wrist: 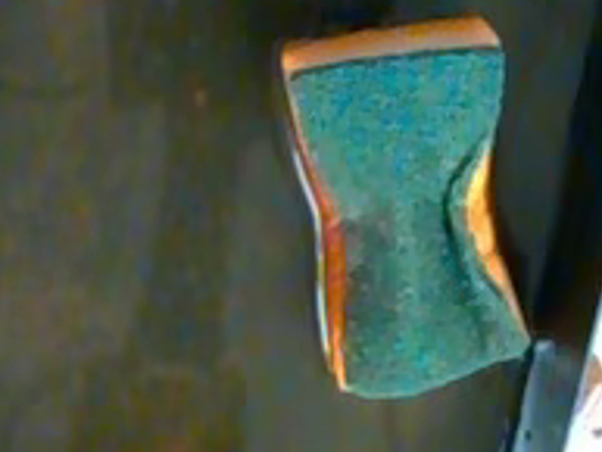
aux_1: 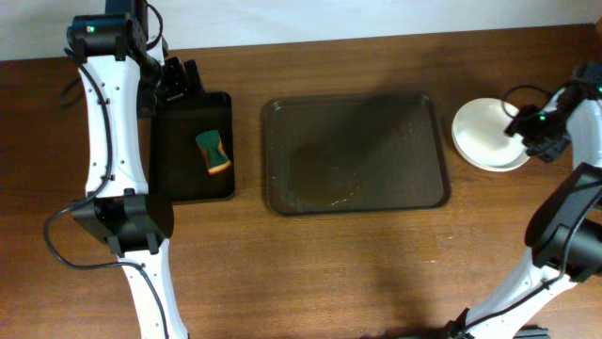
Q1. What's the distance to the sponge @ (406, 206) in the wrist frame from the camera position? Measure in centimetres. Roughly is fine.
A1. 26

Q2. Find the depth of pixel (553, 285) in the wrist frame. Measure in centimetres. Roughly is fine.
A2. 29

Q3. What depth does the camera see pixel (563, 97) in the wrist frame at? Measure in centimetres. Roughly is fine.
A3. 28

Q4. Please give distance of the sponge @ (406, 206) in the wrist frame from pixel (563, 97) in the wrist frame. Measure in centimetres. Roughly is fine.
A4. 6

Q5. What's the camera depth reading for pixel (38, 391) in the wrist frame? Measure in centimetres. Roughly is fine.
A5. 30

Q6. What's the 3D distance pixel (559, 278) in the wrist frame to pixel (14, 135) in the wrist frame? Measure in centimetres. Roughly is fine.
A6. 16

